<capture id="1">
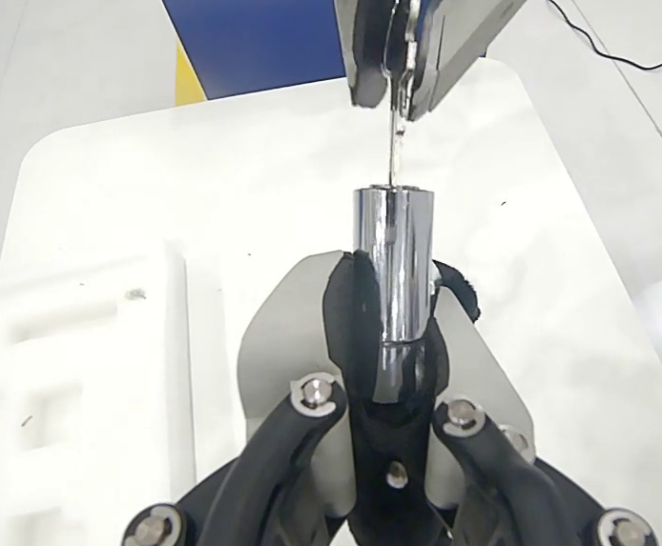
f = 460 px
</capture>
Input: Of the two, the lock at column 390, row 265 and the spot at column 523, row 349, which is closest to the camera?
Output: the lock at column 390, row 265
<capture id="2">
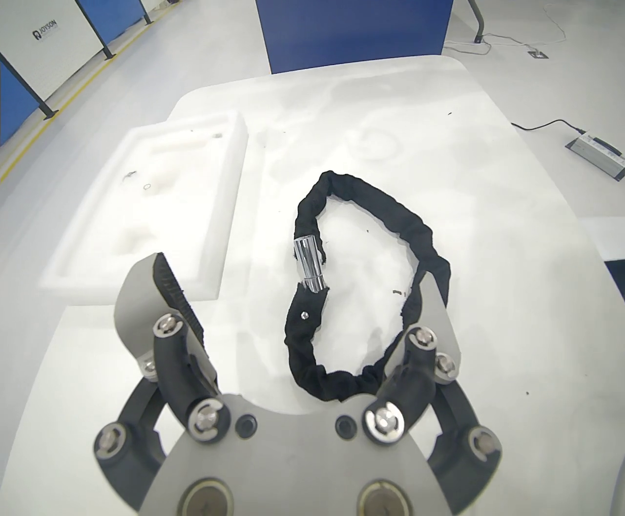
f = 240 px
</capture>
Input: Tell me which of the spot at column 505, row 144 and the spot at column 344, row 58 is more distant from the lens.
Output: the spot at column 344, row 58
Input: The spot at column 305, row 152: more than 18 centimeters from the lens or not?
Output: yes
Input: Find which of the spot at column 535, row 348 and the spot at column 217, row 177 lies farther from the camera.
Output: the spot at column 217, row 177
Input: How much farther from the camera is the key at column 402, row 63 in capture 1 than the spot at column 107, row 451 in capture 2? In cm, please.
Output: 3 centimeters
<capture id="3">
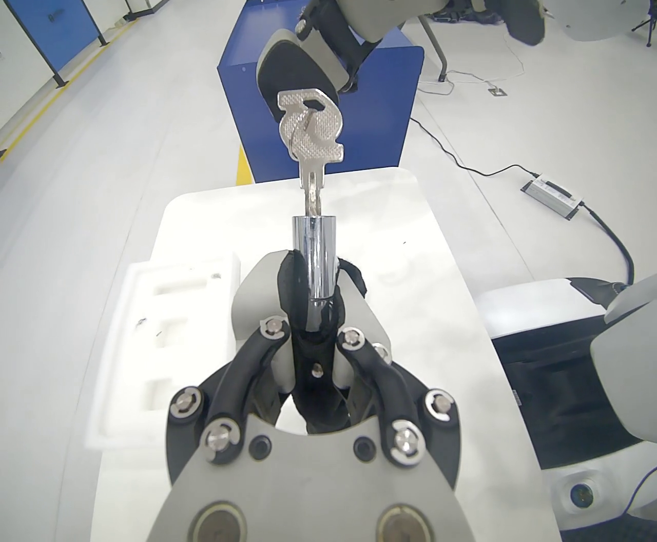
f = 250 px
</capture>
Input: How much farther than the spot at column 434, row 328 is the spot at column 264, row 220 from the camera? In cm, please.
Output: roughly 14 centimeters
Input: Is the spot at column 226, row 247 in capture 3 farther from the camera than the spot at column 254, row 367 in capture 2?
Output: yes
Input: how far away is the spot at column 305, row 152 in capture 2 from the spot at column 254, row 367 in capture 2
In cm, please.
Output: roughly 30 centimeters
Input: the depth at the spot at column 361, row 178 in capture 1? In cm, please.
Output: roughly 49 centimeters
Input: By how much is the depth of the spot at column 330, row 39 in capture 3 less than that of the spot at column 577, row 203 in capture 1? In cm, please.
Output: 30 centimeters
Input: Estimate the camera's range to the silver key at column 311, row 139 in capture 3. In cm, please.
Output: roughly 12 centimeters
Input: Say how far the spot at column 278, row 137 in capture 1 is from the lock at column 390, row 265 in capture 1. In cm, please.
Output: roughly 46 centimeters
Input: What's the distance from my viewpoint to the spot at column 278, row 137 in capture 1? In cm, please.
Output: roughly 54 centimeters
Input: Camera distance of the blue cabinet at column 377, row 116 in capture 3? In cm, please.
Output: roughly 54 centimeters
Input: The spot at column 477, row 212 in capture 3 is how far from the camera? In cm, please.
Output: roughly 126 centimeters
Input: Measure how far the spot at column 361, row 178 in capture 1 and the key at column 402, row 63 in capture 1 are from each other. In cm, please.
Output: roughly 40 centimeters
